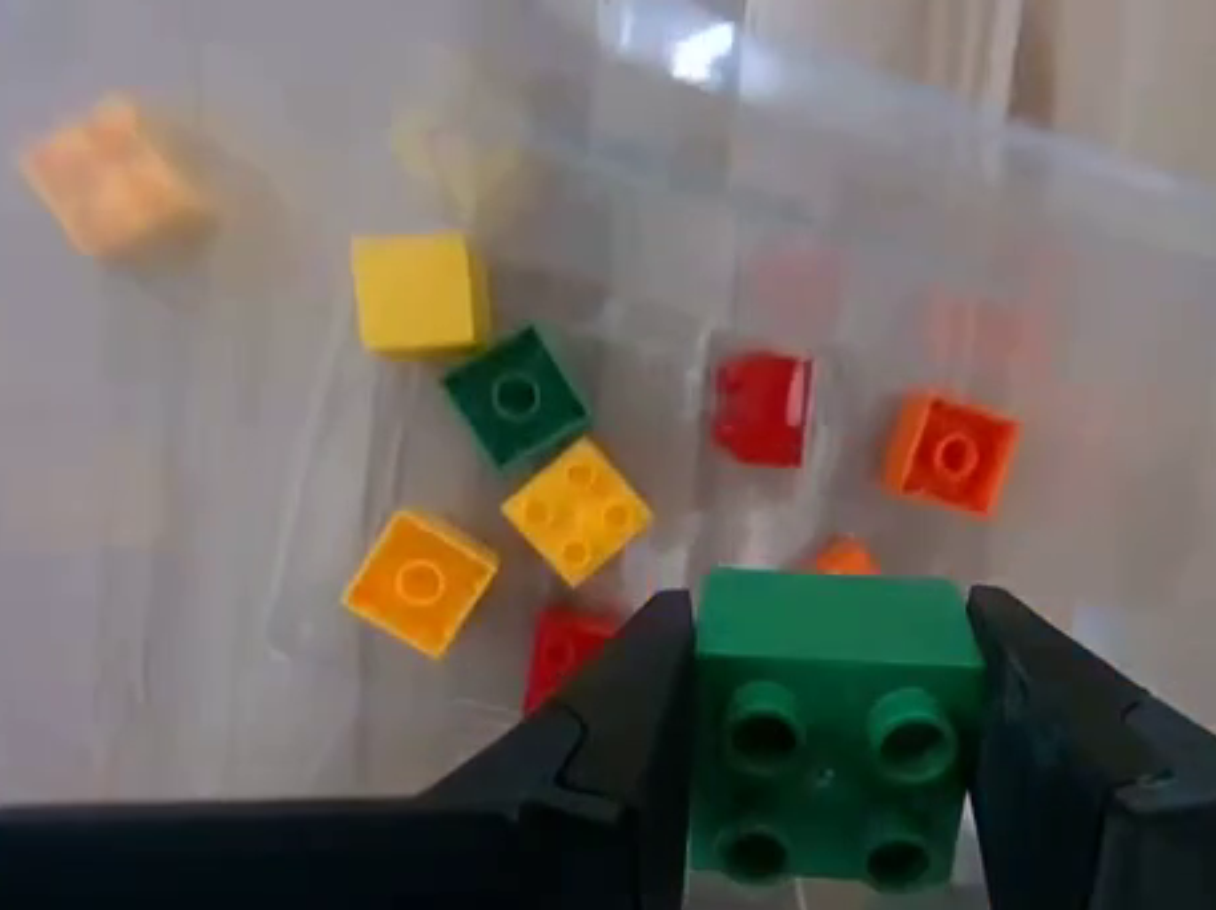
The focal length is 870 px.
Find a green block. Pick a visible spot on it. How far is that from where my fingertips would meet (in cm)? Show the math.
Where the fingertips would meet: at (817, 637), depth ≈ 11.0 cm
Green block: at (831, 722), depth ≈ 8.8 cm
Forward = object depth - fingertip depth = 8.8 - 11.0 = -2.2 cm
Right of the fingertips ≈ 0.0 cm
Down from the fingertips ≈ 0.5 cm
Total distance = √(forward² + right² + down²) = √((-2.2)² + 0.0² + 0.5²) = 2.3 cm
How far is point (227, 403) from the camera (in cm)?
25.7
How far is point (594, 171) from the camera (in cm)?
26.3
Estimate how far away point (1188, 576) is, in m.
0.306
